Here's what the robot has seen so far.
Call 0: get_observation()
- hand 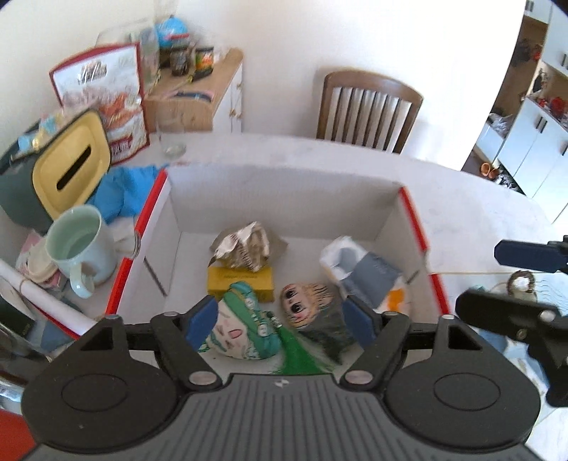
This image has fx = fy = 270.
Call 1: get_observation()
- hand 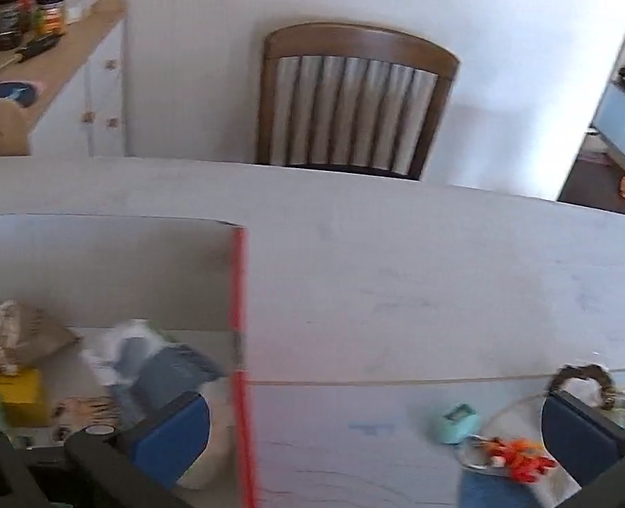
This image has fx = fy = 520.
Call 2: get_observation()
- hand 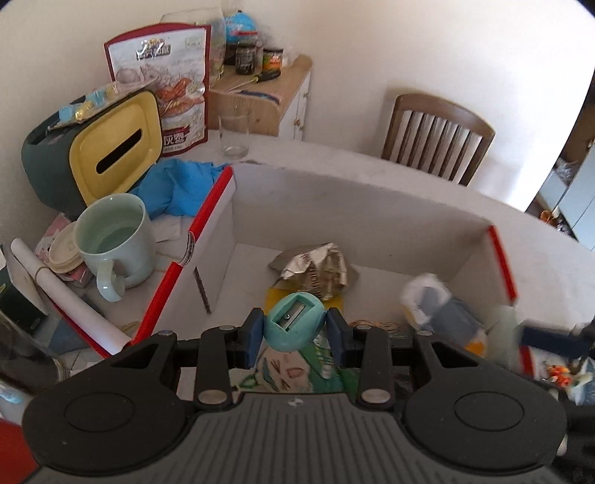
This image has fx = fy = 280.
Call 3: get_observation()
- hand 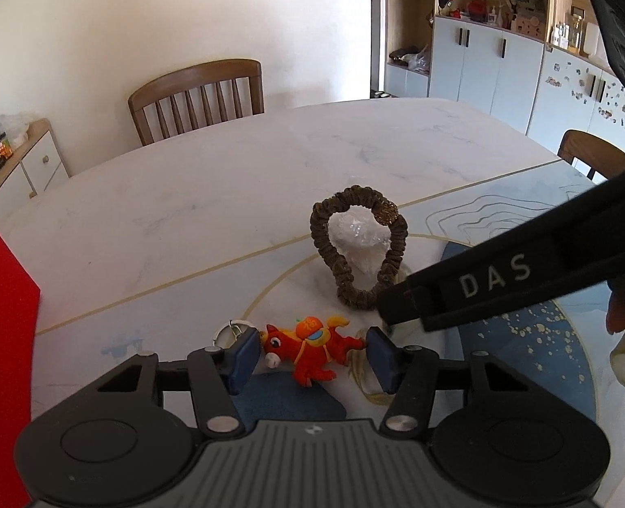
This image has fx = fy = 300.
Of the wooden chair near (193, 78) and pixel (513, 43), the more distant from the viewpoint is pixel (513, 43).
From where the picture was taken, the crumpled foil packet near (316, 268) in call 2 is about 0.236 metres away.
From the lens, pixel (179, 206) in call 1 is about 0.541 metres away.
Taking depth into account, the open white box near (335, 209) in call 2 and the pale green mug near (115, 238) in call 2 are 0.247 metres apart.
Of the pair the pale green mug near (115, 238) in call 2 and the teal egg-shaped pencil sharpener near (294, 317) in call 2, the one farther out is the pale green mug.
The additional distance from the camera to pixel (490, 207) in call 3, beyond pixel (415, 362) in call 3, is 0.166 metres.
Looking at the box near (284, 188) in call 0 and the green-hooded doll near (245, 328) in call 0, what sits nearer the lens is the green-hooded doll.
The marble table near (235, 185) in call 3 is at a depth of 0.292 metres.
